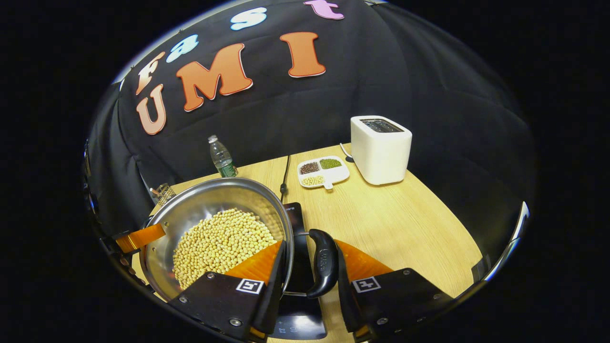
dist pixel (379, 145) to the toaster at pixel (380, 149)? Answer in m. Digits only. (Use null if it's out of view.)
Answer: 0.012
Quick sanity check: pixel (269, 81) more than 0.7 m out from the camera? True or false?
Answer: False
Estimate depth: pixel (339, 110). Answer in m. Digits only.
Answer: 0.617
